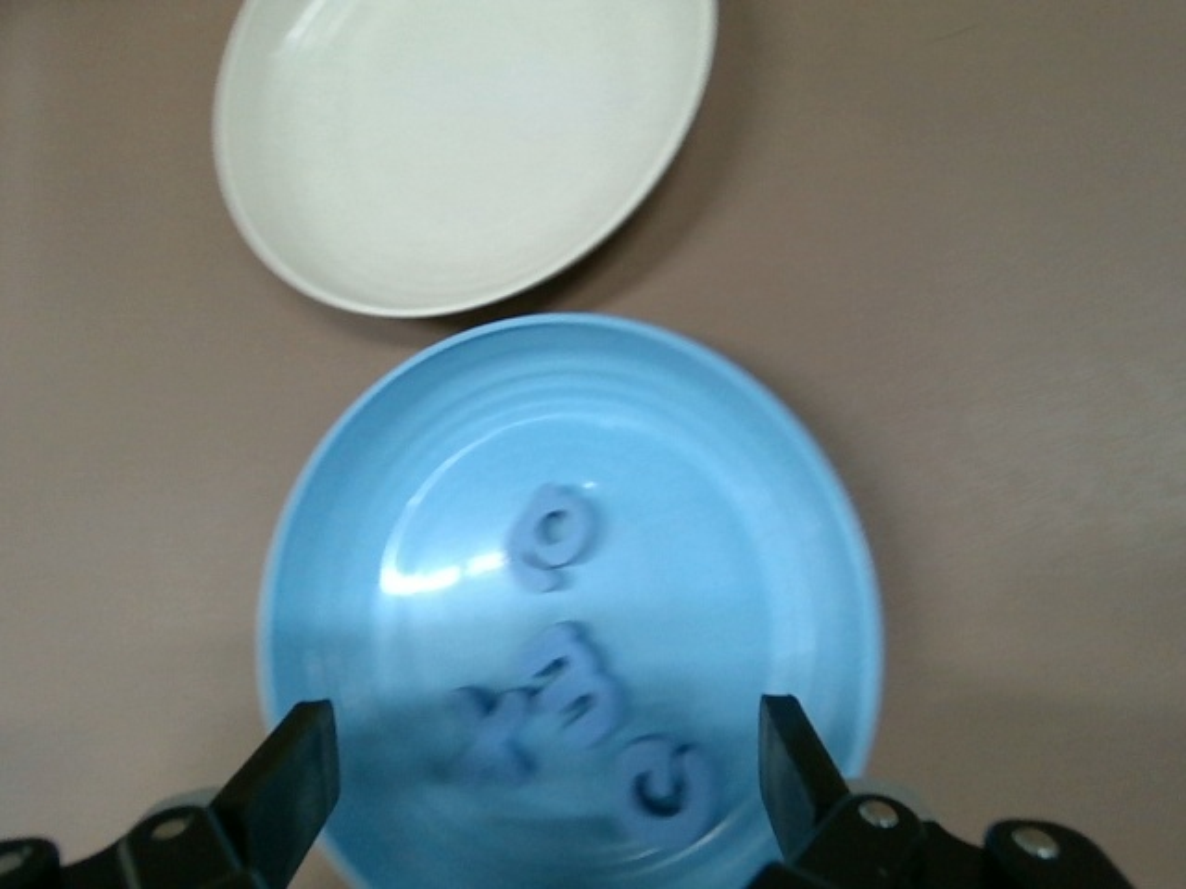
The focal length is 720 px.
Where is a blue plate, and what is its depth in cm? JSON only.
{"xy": [566, 541], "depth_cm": 23.4}
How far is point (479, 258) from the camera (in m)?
0.27
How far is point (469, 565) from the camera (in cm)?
24.6
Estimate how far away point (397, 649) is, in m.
0.25
